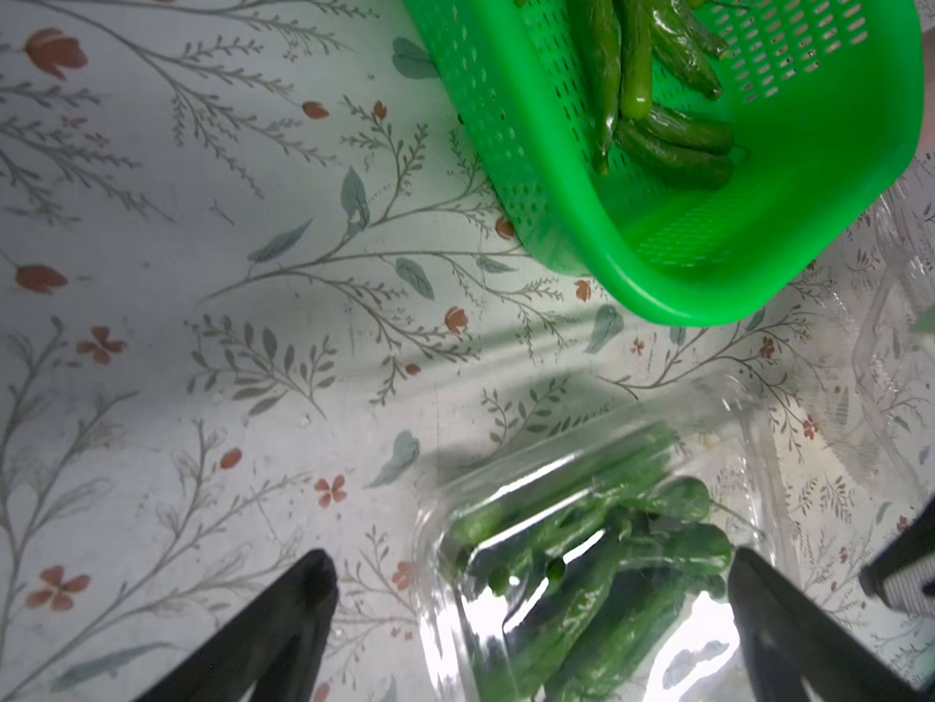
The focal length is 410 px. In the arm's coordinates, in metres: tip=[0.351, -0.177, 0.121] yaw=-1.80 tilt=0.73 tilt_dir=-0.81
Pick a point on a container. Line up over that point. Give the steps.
Container: pixel (679, 442)
Spot straight below the gripper: (427, 480)
Gap right in the image ≈ 0.161 m
Gap up in the image ≈ 0.007 m
Image right, in the arm's axes = (cos(yaw), sin(yaw)) = (cos(-1.80), sin(-1.80)) = (-0.227, -0.974)
Image up, in the arm's axes = (-sin(yaw), cos(yaw)) = (0.974, -0.227)
Move = gap right · image right + gap up · image up = 0.161 · (-0.227, -0.974) + 0.007 · (0.974, -0.227) = (-0.030, -0.158) m
New position = tip + move = (0.351, -0.177) + (-0.030, -0.158) = (0.321, -0.335) m
Distance to move = √((-0.030)² + (-0.158)²) = 0.161 m
Lined up before moving (within 0.02 m)? 0.161 ≥ 0.02, so no
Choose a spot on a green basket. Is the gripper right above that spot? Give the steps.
Green basket: pixel (820, 28)
Spot straight below the gripper: (427, 480)
Gap right in the image ≈ 0.207 m
Gap up in the image ≈ 0.235 m
Image right, in the arm's axes = (cos(yaw), sin(yaw)) = (cos(-1.80), sin(-1.80)) = (-0.227, -0.974)
Image up, in the arm's axes = (-sin(yaw), cos(yaw)) = (0.974, -0.227)
Move = gap right · image right + gap up · image up = 0.207 · (-0.227, -0.974) + 0.235 · (0.974, -0.227) = (0.182, -0.255) m
New position = tip + move = (0.351, -0.177) + (0.182, -0.255) = (0.533, -0.432) m
Distance to move = √(0.182² + (-0.255)²) = 0.313 m
Lined up (within 0.02 m)? 0.313 ≥ 0.02, so no
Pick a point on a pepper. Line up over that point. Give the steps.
Pepper: pixel (683, 167)
Spot straight below the gripper: (427, 480)
Gap right in the image ≈ 0.144 m
Gap up in the image ≈ 0.163 m
Image right, in the arm's axes = (cos(yaw), sin(yaw)) = (cos(-1.80), sin(-1.80)) = (-0.227, -0.974)
Image up, in the arm's axes = (-sin(yaw), cos(yaw)) = (0.974, -0.227)
Move = gap right · image right + gap up · image up = 0.144 · (-0.227, -0.974) + 0.163 · (0.974, -0.227) = (0.126, -0.177) m
New position = tip + move = (0.351, -0.177) + (0.126, -0.177) = (0.477, -0.354) m
Distance to move = √(0.126² + (-0.177)²) = 0.217 m
Lined up before moving (within 0.02 m)? 0.217 ≥ 0.02, so no
